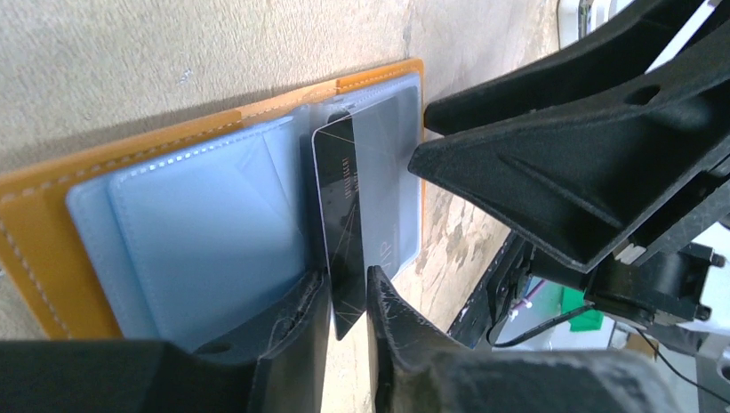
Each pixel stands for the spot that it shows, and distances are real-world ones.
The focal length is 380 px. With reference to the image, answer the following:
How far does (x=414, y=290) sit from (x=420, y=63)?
0.136 m

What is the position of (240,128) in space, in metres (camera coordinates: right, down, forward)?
(-0.035, -0.022, 0.109)

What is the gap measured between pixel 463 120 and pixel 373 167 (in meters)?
0.060

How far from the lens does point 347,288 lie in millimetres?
149

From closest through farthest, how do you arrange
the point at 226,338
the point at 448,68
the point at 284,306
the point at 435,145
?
the point at 226,338 → the point at 284,306 → the point at 435,145 → the point at 448,68

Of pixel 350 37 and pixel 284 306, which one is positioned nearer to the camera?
pixel 284 306

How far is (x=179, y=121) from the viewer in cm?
9.7

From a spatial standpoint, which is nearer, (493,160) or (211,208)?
(211,208)

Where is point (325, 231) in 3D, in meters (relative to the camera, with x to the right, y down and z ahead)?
(-0.014, 0.009, 0.134)

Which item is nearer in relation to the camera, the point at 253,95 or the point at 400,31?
the point at 253,95

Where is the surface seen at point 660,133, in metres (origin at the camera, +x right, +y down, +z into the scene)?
(0.094, -0.023, 0.120)

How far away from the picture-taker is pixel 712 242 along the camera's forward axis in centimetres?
31.9

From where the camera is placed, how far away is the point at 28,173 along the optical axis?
0.074 meters

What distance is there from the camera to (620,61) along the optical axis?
0.508 feet

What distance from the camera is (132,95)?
8.8 centimetres

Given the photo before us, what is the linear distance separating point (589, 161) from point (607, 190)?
14mm

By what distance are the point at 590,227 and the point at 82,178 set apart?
0.161m

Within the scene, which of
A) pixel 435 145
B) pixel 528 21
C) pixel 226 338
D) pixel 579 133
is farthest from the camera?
pixel 528 21

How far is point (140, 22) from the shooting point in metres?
0.085

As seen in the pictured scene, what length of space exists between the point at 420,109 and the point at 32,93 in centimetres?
14.1

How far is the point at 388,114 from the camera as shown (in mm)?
154

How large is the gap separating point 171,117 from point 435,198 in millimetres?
160

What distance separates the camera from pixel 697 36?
0.141 m
